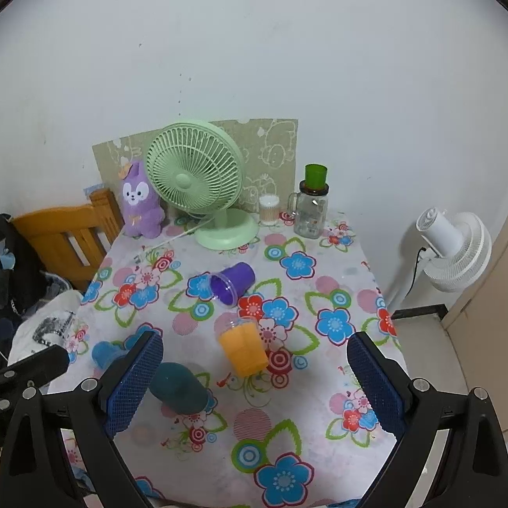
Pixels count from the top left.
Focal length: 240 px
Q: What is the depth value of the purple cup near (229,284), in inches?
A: The depth of the purple cup near (229,284) is 16.9 inches.
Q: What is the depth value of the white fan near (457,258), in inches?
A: The depth of the white fan near (457,258) is 21.8 inches.
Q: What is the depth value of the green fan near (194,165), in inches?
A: The depth of the green fan near (194,165) is 15.7 inches.
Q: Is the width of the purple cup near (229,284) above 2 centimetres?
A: yes
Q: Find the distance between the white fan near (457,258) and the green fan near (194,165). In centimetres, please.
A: The green fan near (194,165) lies at a distance from the white fan near (457,258) of about 77.2 centimetres.
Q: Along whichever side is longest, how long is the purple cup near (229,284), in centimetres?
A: The estimate for the length of the purple cup near (229,284) is 9.3 centimetres.
